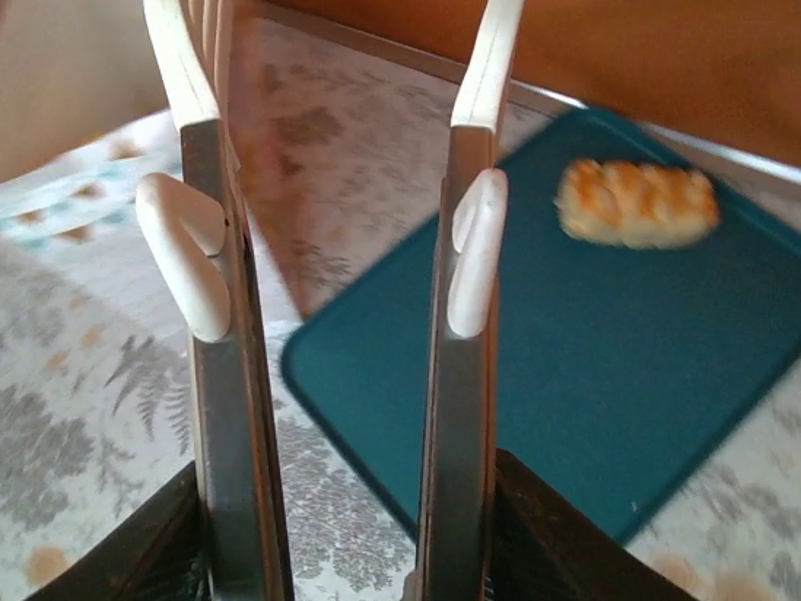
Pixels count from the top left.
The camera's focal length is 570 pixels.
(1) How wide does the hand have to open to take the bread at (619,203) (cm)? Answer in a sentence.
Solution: The bread at (619,203) has a width of 6.4 cm.
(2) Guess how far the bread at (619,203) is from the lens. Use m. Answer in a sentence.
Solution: The distance from the camera to the bread at (619,203) is 0.434 m.
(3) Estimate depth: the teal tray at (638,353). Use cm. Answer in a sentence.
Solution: Along the camera's viewing axis, the teal tray at (638,353) is 42.5 cm out.
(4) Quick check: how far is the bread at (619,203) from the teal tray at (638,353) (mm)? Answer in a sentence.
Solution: The direct distance between the bread at (619,203) and the teal tray at (638,353) works out to 115 mm.
